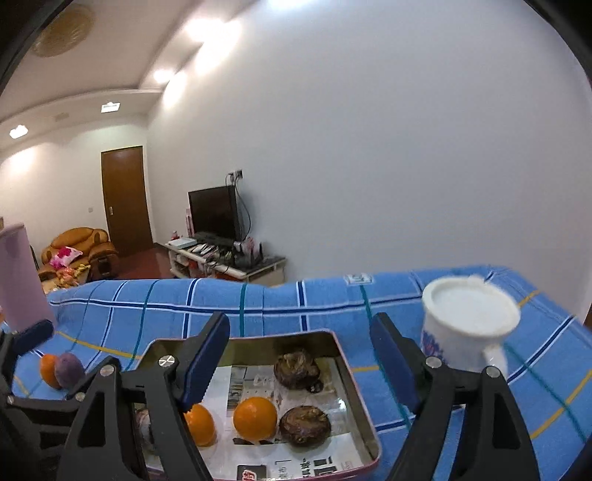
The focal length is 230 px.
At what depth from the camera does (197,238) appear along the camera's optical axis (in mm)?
2145

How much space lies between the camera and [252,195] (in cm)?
168.1

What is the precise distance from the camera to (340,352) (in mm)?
185

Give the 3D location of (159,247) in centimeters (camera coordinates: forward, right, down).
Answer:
(385.7, -273.4, -14.6)

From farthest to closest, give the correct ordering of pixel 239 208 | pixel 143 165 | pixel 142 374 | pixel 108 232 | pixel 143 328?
1. pixel 143 165
2. pixel 108 232
3. pixel 239 208
4. pixel 143 328
5. pixel 142 374

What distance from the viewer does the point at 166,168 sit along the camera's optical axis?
108.05 inches

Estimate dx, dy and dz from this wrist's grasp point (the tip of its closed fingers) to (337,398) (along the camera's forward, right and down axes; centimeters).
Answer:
(5.1, 3.6, 9.8)

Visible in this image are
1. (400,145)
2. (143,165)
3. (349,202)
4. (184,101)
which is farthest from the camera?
(143,165)

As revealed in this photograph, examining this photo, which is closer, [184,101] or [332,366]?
[332,366]

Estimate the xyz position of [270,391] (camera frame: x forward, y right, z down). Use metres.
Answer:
(0.196, -0.028, 0.135)

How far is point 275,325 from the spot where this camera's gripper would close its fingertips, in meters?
0.14

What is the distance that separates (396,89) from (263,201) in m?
1.17

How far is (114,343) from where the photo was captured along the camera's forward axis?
23.2 centimetres

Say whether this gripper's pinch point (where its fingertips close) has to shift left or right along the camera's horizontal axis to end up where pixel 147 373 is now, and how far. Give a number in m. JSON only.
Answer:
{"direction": "left", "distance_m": 0.057}

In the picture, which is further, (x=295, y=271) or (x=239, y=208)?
(x=239, y=208)

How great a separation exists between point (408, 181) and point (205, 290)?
3.354ft

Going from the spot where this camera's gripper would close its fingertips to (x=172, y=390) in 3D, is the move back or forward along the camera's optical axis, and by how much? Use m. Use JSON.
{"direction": "back", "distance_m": 0.069}

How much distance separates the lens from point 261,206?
1648 mm

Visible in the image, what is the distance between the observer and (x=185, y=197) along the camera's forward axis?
2487 millimetres

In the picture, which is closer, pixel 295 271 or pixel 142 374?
pixel 142 374

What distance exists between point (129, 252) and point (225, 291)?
4.48 m

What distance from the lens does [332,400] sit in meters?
0.18

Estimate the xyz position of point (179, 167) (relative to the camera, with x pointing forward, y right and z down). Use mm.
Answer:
(2443, -1509, -1106)

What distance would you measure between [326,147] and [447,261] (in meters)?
0.90

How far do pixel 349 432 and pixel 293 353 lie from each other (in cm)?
9.7

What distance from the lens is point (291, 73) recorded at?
115.8cm

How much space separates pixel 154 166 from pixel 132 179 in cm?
70.7
